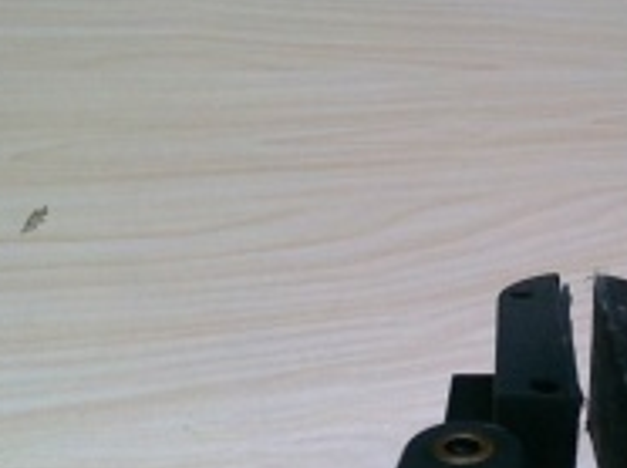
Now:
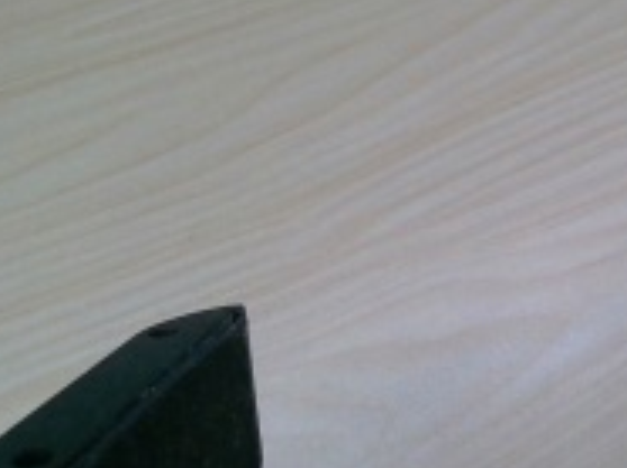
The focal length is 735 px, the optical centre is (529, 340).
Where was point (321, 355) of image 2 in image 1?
[422, 417]
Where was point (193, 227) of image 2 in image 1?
[336, 301]
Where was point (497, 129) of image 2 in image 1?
[574, 284]
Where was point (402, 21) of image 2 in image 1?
[513, 191]
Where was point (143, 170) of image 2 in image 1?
[304, 250]
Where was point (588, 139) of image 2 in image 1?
out of view
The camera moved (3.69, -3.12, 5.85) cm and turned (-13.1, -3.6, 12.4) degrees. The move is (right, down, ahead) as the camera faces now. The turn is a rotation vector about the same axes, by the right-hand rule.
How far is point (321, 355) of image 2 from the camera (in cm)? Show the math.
Match in image 1: (422, 417)
Lens distortion: small
With the camera's turn undone = (422, 417) rotated by (13.1, 3.6, -12.4) degrees = (469, 266)
Disparity in x = 469 − 321 = 148 px
Pixels from centre = 469 − 529 = -60 px
Depth = (focal length × move right − pixels from centre × move ahead) ÷ disparity = (735 × 3.69 − (-60) × 5.85) ÷ 148 = (2712.15 − (-351)) ÷ 148 = 3063.15 ÷ 148 = 20.7 cm
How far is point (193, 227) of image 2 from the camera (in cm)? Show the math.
Match in image 1: (336, 301)
Lens distortion: small
With the camera's turn undone = (336, 301) rotated by (13.1, 3.6, -12.4) degrees = (357, 170)
Disparity in x = 357 − 193 = 164 px
Pixels from centre = 357 − 529 = -172 px
Depth = (focal length × move right − pixels from centre × move ahead) ÷ disparity = (735 × 3.69 − (-172) × 5.85) ÷ 164 = (2712.15 − (-1006.2)) ÷ 164 = 3718.35 ÷ 164 = 22.7 cm
